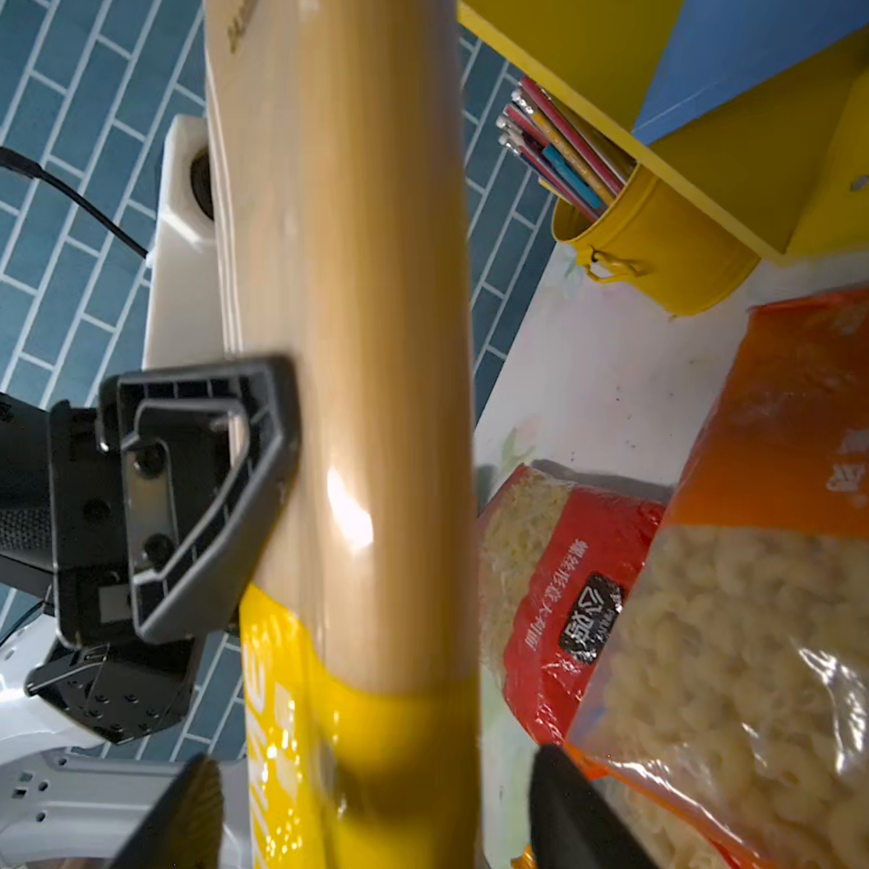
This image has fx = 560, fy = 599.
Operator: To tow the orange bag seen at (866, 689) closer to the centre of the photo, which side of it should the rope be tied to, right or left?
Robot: Left.
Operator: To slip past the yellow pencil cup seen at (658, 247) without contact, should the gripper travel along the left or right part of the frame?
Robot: Left.
